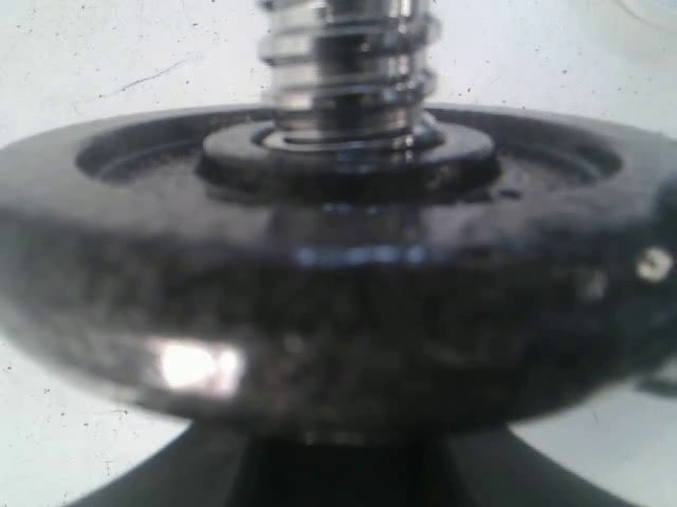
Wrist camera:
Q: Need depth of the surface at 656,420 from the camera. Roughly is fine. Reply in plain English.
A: Maybe 7in.
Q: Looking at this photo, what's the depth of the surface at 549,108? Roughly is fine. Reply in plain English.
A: The camera is 8in from the surface at 549,108.
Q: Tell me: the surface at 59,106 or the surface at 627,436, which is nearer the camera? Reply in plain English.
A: the surface at 627,436
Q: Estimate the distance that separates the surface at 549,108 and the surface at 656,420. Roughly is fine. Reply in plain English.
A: 5in
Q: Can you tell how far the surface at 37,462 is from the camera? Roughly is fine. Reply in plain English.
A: Somewhere near 8in.
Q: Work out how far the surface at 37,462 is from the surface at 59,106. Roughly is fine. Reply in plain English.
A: About 5in apart.
